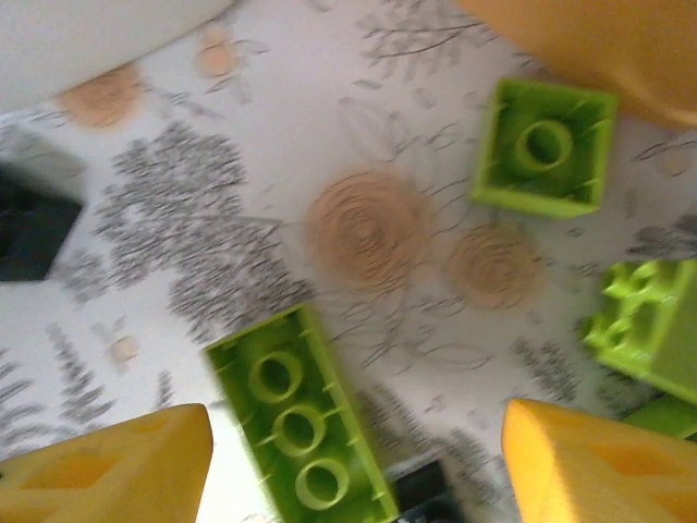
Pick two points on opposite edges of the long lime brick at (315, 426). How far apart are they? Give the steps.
True size ≈ 3.1 cm
Edge pixels: (253, 454), (353, 409)
Size in the image = √((353 − 253)² + (454 − 409)²) = 110 px
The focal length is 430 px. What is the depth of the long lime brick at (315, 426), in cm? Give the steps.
Distance = focal length × true size / size in the image = 430 × 3.1 / 110 = 12.1 cm
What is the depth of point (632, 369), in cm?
10.7
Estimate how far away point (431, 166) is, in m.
0.137
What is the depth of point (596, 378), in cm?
13.3
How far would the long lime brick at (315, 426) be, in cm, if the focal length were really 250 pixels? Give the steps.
Distance = focal length × true size / size in the image = 250 × 3.1 / 110 = 7.0 cm
